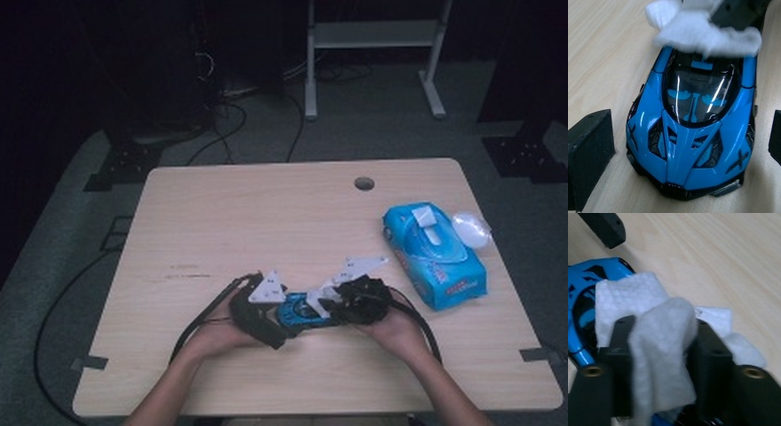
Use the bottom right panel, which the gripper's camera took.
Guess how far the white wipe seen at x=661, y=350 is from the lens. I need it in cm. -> 7.5 cm.
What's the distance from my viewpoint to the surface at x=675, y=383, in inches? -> 3.1 in.
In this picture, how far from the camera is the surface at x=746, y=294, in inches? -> 7.2 in.
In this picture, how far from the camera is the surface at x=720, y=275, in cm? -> 18.8 cm.
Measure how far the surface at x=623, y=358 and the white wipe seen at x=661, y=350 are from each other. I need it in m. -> 0.013 m.
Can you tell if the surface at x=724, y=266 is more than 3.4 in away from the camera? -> Yes.
